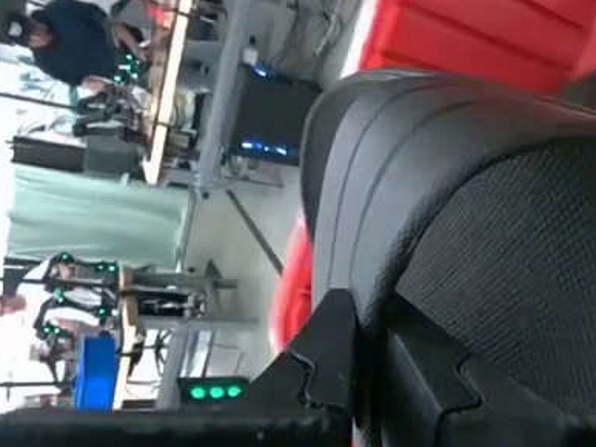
distance from camera to the surface at 59,124:
3.9 metres
depth reading for the surface at 31,338:
3.6 metres
the surface at 63,3 range from camera:
3.1 metres
the surface at 110,358 distance from lens:
3.1 metres
Euclidean the surface at 110,358–the surface at 59,124:
1.9 metres
sensor-to-surface at 127,375 distance:
3.1 metres
the surface at 194,150 depth:
3.1 metres
point-to-point distance the surface at 274,196–the surface at 63,3:
1.7 metres
